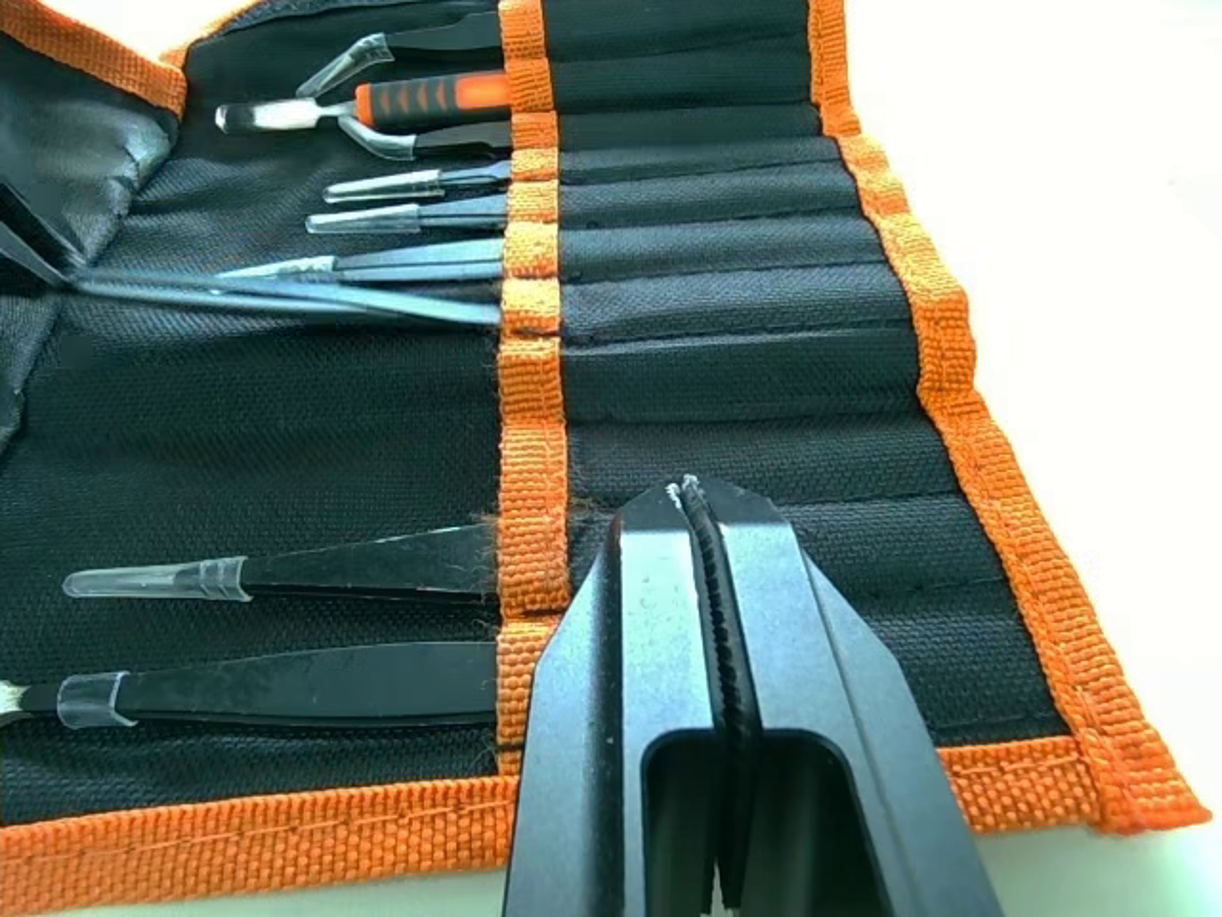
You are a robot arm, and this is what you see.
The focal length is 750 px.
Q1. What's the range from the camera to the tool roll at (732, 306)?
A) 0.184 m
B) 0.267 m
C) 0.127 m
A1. C

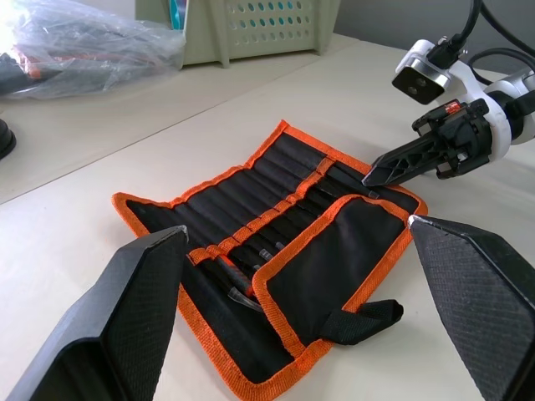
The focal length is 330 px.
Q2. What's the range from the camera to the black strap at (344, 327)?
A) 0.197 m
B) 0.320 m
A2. A

